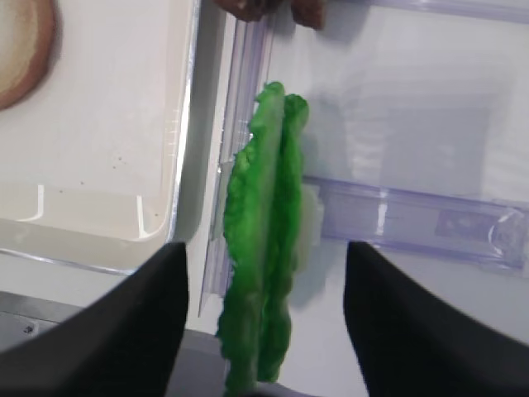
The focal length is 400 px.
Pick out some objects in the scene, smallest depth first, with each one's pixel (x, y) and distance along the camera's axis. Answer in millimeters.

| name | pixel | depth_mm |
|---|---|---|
| white plastic tray | [428, 96] | 208 |
| brown food piece | [26, 26] | 211 |
| clear plastic container | [410, 138] | 212 |
| white plastic tray | [91, 162] | 232 |

